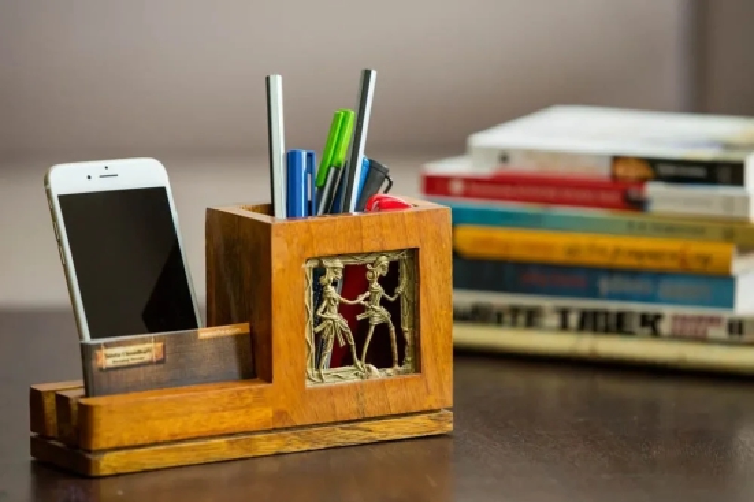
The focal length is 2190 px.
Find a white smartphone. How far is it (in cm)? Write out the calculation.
Location: (121, 248)
Edges: (89, 162), (151, 331)
Apparent size = √((151 − 89)² + (331 − 162)²) = 180 px
Real size ≈ 9.0 cm
Distance = focal length × real size / apparent size = 2190 × 9.0 / 180 = 109.5 cm
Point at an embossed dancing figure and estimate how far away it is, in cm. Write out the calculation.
Location: (333, 313)
Edges: (320, 372), (329, 259)
Apparent size = √((329 − 320)² + (372 − 259)²) = 113 px
Real size ≈ 5.7 cm
Distance = focal length × real size / apparent size = 2190 × 5.7 / 113 = 110.5 cm
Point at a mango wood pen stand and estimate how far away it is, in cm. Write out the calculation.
Location: (301, 339)
Edges: (39, 458), (449, 270)
Apparent size = √((449 − 39)² + (458 − 270)²) = 451 px
Real size ≈ 22.5 cm
Distance = focal length × real size / apparent size = 2190 × 22.5 / 451 = 109.3 cm
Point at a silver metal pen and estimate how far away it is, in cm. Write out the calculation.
Location: (359, 141)
Edges: (346, 211), (370, 70)
Apparent size = √((370 − 346)² + (211 − 70)²) = 143 px
Real size ≈ 7.3 cm
Distance = focal length × real size / apparent size = 2190 × 7.3 / 143 = 111.8 cm
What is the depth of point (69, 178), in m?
1.09
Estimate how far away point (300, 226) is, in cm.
107.8
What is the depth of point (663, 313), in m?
1.29
